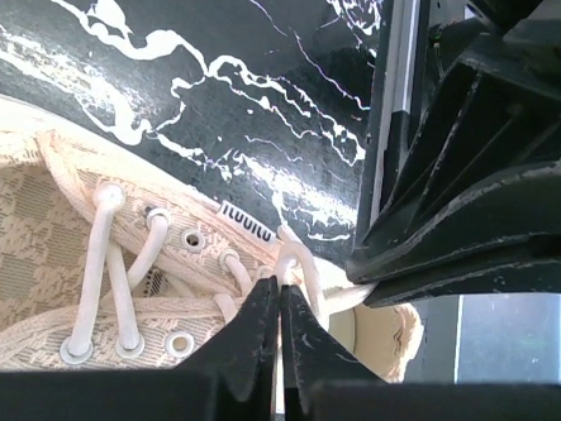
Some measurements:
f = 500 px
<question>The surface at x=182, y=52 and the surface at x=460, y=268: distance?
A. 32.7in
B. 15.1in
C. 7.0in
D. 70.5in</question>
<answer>C.</answer>
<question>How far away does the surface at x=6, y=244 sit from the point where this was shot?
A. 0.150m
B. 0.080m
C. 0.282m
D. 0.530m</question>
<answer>A.</answer>
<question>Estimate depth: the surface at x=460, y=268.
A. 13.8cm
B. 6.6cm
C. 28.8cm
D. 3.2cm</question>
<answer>A.</answer>
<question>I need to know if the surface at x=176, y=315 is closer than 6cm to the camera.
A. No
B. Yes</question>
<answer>A.</answer>
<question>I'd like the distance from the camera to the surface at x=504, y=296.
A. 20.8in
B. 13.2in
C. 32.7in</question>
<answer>A.</answer>
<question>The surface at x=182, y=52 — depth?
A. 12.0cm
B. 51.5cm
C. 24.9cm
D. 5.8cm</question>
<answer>C.</answer>
